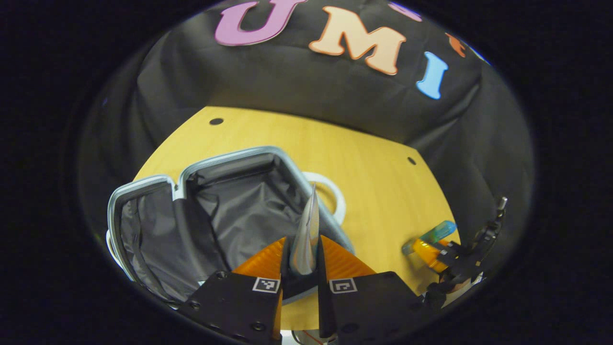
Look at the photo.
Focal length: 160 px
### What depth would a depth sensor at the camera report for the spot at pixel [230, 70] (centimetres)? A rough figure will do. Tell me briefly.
Around 39 cm.

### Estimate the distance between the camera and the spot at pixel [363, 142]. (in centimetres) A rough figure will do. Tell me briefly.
58 cm from the camera.

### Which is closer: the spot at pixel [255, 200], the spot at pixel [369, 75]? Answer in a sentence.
The spot at pixel [255, 200] is closer to the camera.

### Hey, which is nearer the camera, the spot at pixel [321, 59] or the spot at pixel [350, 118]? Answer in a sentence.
It looks like the spot at pixel [321, 59] is nearer.

